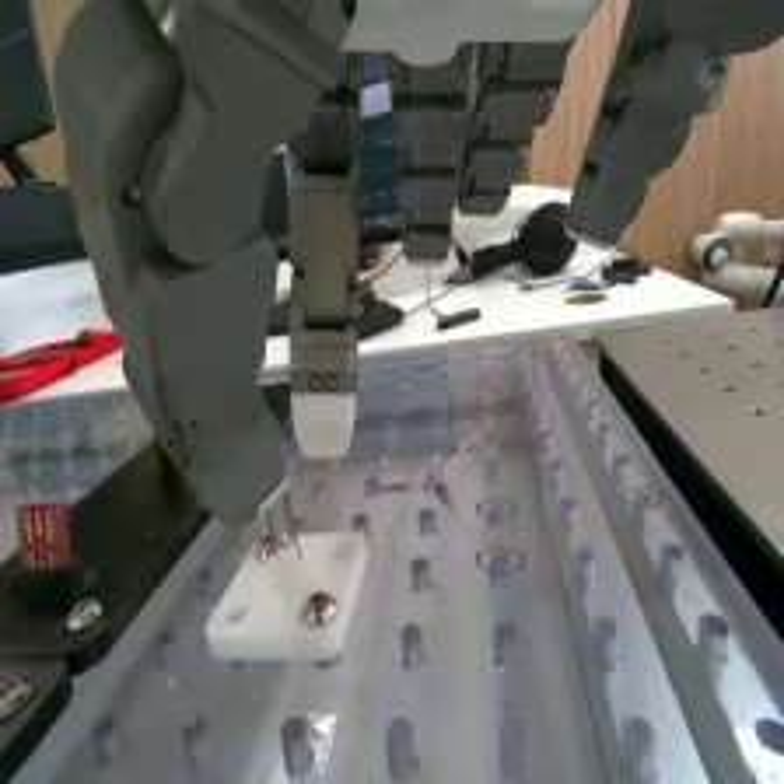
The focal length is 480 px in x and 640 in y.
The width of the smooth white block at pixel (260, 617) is 4 centimeters.
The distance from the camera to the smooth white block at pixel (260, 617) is 13 centimeters.
